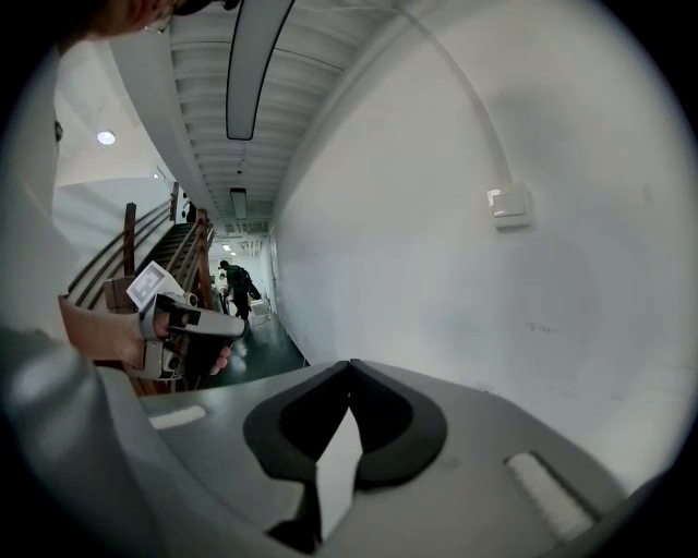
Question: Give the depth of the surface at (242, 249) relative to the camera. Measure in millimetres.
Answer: 4759mm

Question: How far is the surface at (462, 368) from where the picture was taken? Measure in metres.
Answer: 0.387m

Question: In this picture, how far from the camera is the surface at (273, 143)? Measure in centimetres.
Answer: 134.4cm

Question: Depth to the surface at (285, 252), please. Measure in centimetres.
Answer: 222.6cm

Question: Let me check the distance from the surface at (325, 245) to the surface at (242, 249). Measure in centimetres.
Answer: 498.9cm

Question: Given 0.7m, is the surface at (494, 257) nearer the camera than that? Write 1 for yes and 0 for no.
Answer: 1

